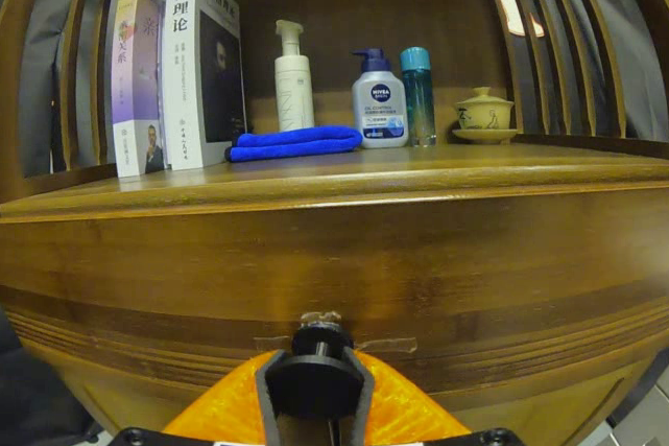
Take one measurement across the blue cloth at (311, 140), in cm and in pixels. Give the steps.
Physical span ≈ 13.4 cm
Edge pixels: (228, 149), (360, 136)
Span in the image = sqrt((360 - 228)^2 + (149 - 136)^2) = 133 px
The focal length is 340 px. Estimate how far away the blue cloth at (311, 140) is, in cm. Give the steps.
Distance from the camera = focal length * physical span / span in the image = 340 * 13.4 / 133 = 34.3 cm
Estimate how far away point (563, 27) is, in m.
0.26
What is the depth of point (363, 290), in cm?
14.8
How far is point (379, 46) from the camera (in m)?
0.45
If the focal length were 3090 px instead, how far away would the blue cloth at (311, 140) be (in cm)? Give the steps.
Distance from the camera = focal length * physical span / span in the image = 3090 * 13.4 / 133 = 311.3 cm
